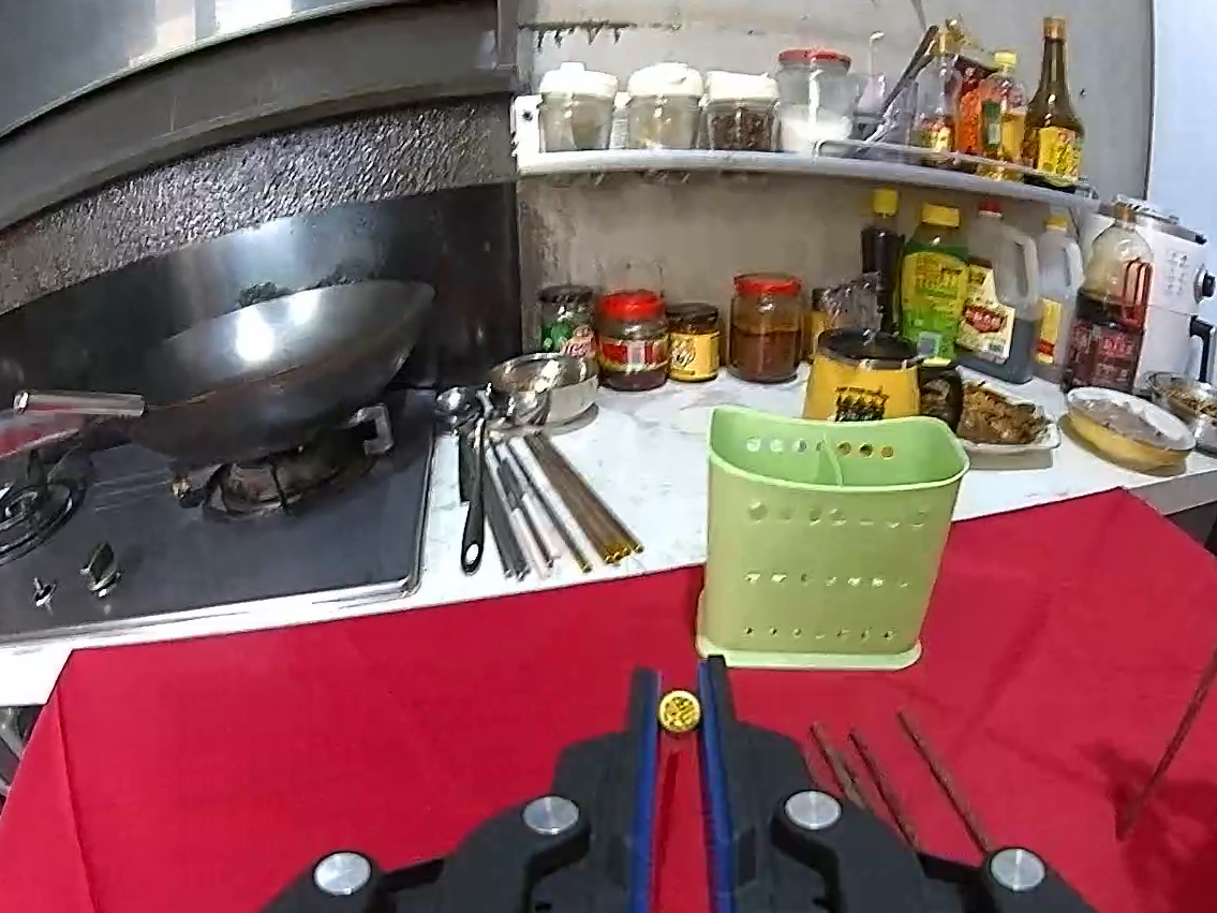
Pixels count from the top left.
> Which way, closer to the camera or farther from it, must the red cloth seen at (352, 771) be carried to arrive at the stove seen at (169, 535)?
farther
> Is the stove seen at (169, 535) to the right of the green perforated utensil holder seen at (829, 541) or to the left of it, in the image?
left
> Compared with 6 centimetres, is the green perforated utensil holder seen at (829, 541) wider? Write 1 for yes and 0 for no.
1
